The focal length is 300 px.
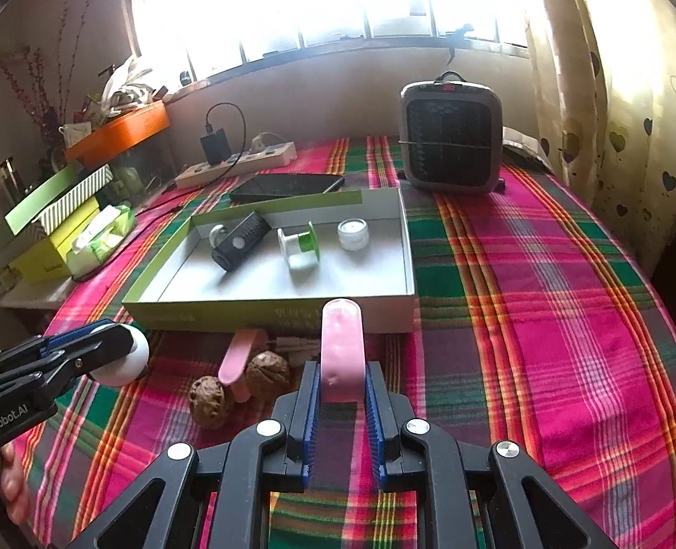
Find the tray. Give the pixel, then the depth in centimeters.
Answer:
[264, 313], 18.9 centimeters

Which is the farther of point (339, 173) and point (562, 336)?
point (339, 173)

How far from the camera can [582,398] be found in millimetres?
123

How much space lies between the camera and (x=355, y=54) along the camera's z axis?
48.5cm

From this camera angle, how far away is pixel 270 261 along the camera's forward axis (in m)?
0.27

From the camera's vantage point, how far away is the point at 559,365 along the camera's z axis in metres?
0.14

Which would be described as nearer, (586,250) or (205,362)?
(205,362)

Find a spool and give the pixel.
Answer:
[300, 248]

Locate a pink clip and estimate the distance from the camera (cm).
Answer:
(342, 354), 11.5 cm

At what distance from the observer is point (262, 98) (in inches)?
22.10

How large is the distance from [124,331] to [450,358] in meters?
0.20

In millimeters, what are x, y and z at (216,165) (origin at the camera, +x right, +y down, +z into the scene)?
(-241, -222, 527)

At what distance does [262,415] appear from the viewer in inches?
6.28

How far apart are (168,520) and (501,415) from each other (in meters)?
0.16

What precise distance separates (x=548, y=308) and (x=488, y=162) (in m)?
0.17

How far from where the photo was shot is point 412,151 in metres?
0.31

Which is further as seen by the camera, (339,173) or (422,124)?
(339,173)

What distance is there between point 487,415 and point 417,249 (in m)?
0.16

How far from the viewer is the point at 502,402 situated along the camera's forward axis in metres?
0.14

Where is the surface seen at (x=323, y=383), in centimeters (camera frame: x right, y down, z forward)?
(-0.6, 4.2, 10.9)
